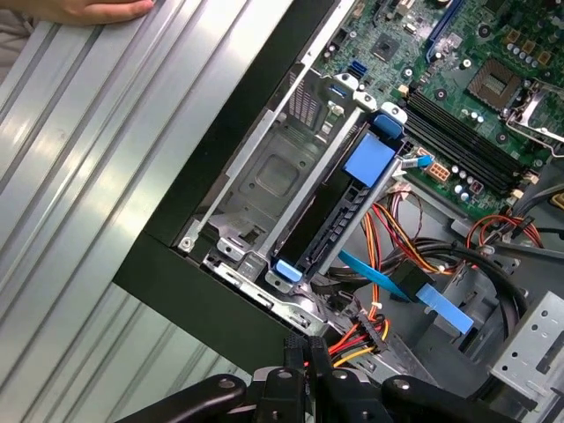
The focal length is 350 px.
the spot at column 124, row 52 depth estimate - 0.37 m.
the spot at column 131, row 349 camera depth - 0.38 m.
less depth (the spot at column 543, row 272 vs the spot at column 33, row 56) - The spot at column 543, row 272.
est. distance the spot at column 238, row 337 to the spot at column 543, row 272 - 0.24 m.
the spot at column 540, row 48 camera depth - 0.34 m.
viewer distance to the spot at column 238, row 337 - 0.20 m.
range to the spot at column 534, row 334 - 0.21 m.
